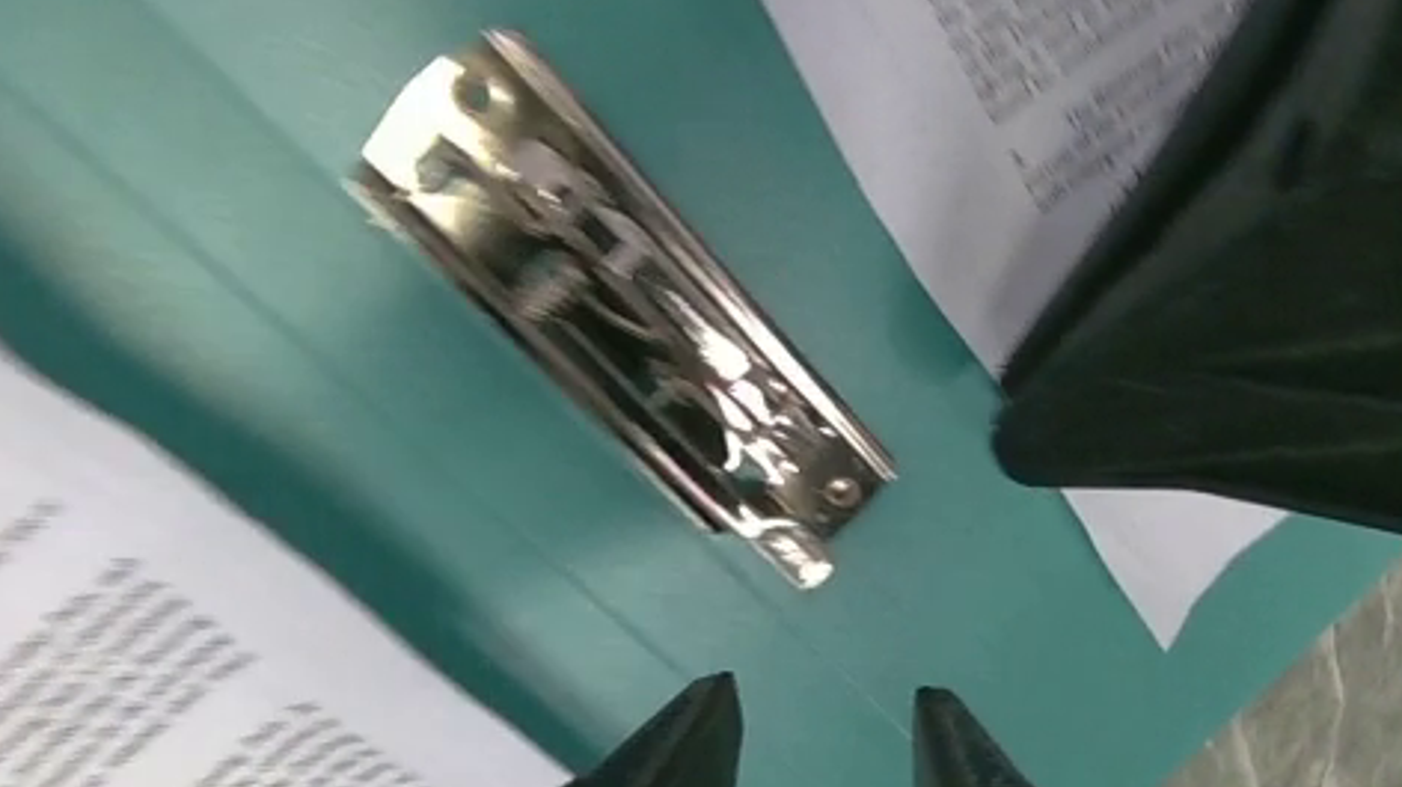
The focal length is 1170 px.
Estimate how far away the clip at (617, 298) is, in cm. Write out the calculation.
Physical size: about 10.1 cm
Edges: (406, 87), (845, 526)
Apparent size = sqrt((845 - 406)^2 + (526 - 87)^2) = 621 px
Depth = focal length * physical size / apparent size = 1170 * 10.1 / 621 = 19.0 cm
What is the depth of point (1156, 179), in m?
0.157
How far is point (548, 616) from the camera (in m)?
0.205
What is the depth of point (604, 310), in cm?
18.9
